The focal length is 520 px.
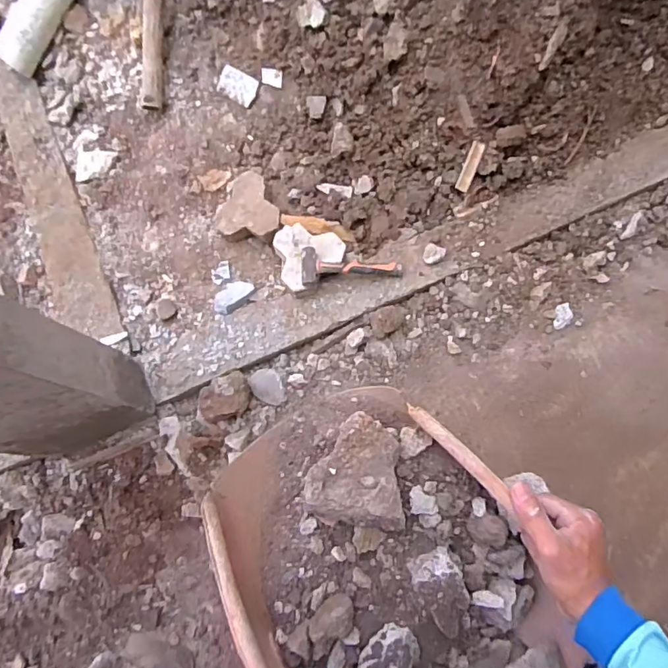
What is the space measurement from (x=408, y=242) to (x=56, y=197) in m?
1.160

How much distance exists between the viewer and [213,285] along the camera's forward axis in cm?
161.7

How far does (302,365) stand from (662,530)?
3.446 ft

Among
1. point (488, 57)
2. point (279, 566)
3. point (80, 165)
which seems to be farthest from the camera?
point (80, 165)

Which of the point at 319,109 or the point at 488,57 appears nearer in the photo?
the point at 488,57

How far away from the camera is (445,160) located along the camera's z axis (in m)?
1.494

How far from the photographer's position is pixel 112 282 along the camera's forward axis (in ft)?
5.465

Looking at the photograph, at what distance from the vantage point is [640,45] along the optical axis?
1.446 meters

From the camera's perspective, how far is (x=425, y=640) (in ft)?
1.698

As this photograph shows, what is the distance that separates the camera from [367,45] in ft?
4.733

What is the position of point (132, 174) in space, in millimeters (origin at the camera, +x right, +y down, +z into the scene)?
(-633, -499, 1745)

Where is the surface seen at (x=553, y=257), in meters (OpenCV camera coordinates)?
(0.629, -0.215, 1.446)

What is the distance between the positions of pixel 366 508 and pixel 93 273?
1.467m

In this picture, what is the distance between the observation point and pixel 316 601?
0.501 metres

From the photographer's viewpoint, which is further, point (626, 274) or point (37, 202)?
point (37, 202)

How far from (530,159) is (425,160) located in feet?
0.975

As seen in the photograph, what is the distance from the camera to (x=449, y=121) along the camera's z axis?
1455mm

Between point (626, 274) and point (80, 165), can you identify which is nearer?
point (626, 274)

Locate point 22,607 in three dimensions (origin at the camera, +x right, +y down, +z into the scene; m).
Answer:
(-0.836, 0.742, 1.405)

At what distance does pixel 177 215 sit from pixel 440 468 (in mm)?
1369

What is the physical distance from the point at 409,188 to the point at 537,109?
0.406 m

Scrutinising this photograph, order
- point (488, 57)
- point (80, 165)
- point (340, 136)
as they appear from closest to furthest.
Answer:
point (488, 57)
point (340, 136)
point (80, 165)

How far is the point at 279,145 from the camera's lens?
5.305 ft
